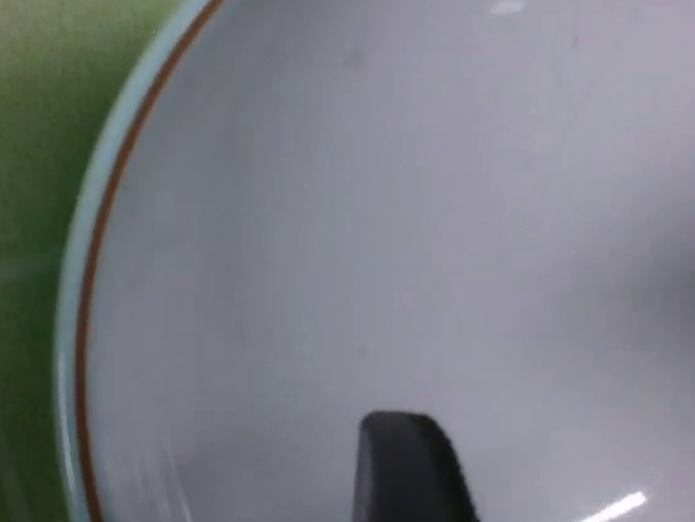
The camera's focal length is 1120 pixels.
Query: Tell me how far it is between the point at (395, 117) and the point at (224, 238). Measure in millimetres.
Result: 30
Query: Give me the direct distance from the point at (211, 203) to the point at (247, 22). Measure in millimetres.
Result: 26
Query: distance from camera to the point at (211, 203)? Measure in millimetres.
Result: 155
Query: What's the z-distance of the point at (224, 238) from the camera? Measure in millimetres.
Result: 156
Query: I want to know how far the point at (388, 72) is from the camera. Measure in millimetres.
Result: 160
Query: What's the spatial distance between the point at (482, 238) and the point at (388, 72)? Measure in millimetres.
Result: 28
Query: Distance of the point at (247, 22) from the lens? Measure in millimetres.
Result: 153
